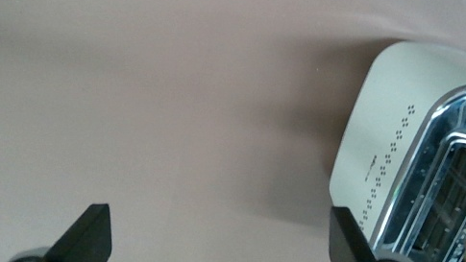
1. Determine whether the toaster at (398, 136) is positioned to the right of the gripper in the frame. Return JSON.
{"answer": true}
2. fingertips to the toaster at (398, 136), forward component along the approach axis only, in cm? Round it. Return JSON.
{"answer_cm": 18}
